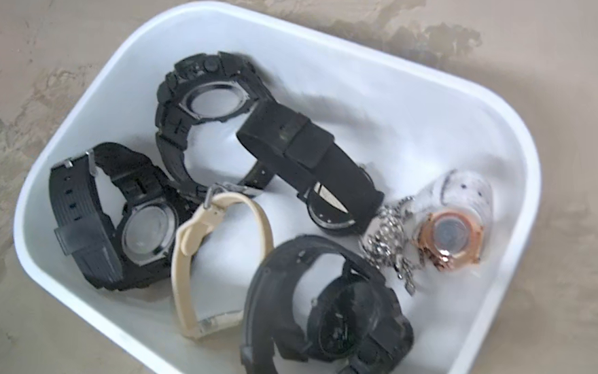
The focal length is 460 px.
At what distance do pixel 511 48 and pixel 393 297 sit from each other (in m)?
0.18

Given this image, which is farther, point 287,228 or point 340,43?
point 287,228

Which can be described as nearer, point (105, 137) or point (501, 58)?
point (501, 58)

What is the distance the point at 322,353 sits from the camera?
0.700 feet

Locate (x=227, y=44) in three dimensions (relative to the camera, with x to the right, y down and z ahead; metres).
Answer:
(-0.038, -0.077, 0.302)

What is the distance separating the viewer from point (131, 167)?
12.04 inches

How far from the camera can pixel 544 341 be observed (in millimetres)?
199

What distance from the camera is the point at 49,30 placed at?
467mm

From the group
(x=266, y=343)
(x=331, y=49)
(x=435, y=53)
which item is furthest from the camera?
(x=435, y=53)

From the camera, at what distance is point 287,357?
0.757 feet

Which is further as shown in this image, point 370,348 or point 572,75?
point 572,75

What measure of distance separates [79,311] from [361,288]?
0.13m

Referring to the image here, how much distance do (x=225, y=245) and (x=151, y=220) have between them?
4.5 cm

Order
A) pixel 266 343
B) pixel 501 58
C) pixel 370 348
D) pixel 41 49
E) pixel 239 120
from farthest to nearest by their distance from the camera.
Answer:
pixel 41 49 → pixel 239 120 → pixel 501 58 → pixel 266 343 → pixel 370 348

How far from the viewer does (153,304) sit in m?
0.29

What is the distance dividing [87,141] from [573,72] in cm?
28.9

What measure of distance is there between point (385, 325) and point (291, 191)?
12.6 centimetres

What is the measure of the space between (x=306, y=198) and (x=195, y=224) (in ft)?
0.21

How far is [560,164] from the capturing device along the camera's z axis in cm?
23.5

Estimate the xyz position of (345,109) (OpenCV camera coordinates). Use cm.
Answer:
(3.0, -4.2, 28.1)

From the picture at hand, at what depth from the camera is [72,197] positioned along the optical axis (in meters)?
0.26

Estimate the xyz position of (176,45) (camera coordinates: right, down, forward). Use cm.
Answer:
(-7.0, -7.7, 31.4)

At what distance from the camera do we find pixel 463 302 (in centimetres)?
22.0
